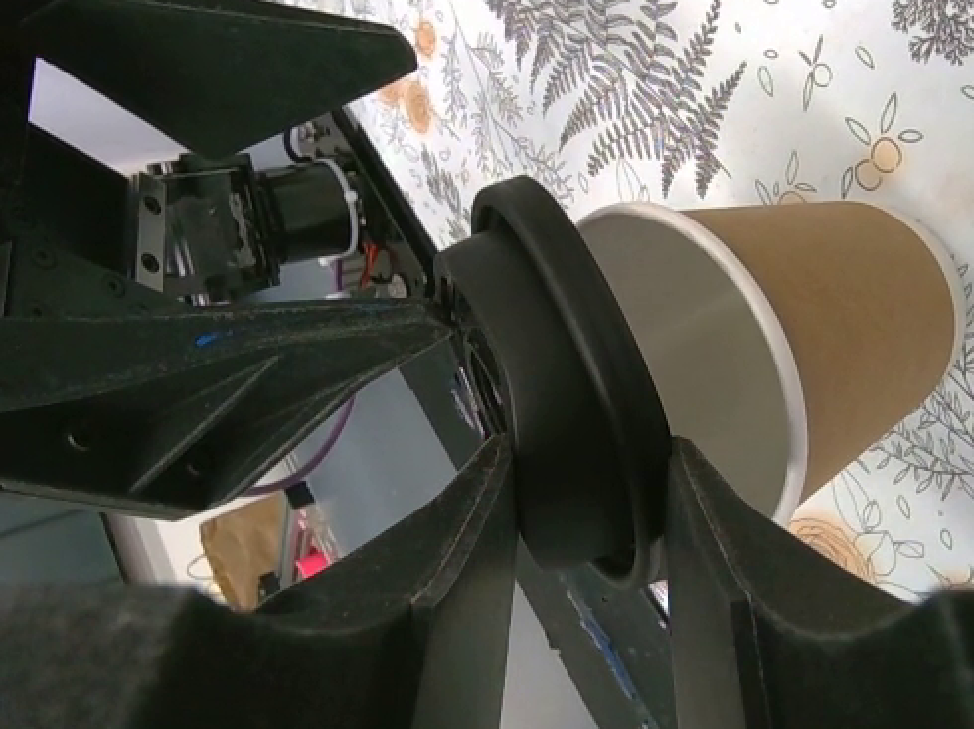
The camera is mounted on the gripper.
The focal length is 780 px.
- The cup at pixel (796, 324) is to the right of the end effector, true? Yes or no?
= Yes.
- How far forward must the end effector still travel before its fingertips draw even with the cup at pixel (796, 324) in millimeters? Leave out the unit.
= 26
